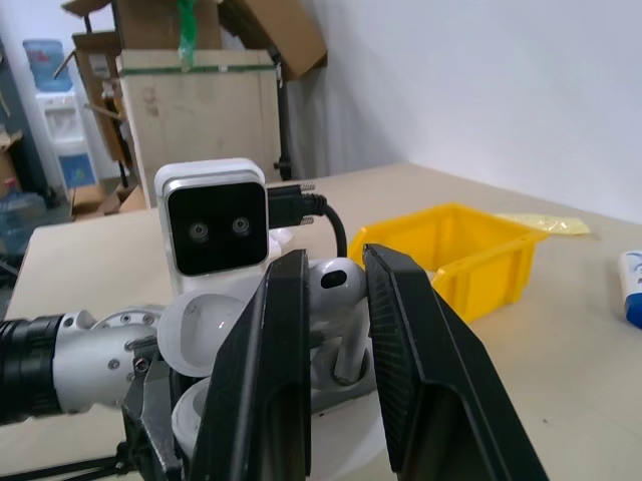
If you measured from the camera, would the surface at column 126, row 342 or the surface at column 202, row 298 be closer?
the surface at column 202, row 298

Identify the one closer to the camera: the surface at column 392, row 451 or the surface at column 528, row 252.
the surface at column 392, row 451

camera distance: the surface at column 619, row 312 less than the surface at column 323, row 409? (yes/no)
no

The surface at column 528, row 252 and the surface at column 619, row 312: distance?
0.114 meters

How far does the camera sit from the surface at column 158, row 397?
0.113 meters

